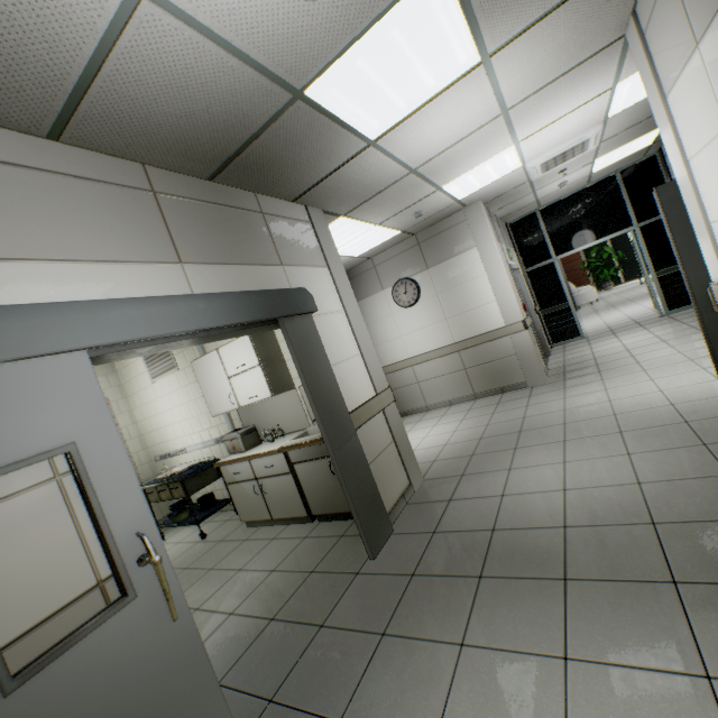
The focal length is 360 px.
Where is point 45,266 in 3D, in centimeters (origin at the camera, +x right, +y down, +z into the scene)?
(-152, -45, 174)

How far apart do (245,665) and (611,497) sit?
2.78m

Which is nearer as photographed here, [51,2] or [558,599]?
[51,2]

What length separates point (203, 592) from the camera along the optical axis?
346 cm

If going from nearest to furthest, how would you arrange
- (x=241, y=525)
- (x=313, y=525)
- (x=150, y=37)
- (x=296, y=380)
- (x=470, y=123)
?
(x=150, y=37) → (x=470, y=123) → (x=313, y=525) → (x=296, y=380) → (x=241, y=525)

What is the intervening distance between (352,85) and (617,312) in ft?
36.5

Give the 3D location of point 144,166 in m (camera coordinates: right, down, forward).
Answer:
(-1.41, -1.27, 2.36)

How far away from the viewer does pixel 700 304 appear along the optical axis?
10.4 ft

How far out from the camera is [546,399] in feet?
17.2

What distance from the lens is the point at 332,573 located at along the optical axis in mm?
2980

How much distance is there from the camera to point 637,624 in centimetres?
168

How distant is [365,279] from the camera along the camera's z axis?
7387 mm

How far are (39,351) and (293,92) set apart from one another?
6.61 feet

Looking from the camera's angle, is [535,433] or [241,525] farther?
[241,525]

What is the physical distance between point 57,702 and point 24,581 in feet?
1.46

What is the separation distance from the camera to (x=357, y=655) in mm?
2090

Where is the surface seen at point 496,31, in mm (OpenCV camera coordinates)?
(902, -2146, 2355)

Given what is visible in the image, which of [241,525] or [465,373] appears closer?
[241,525]

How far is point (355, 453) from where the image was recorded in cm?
315

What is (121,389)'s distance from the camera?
6.50 meters

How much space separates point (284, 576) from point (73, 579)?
208 centimetres

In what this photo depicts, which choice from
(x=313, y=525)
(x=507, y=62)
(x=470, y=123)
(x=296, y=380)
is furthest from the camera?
(x=296, y=380)

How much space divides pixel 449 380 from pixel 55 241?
6.19 meters
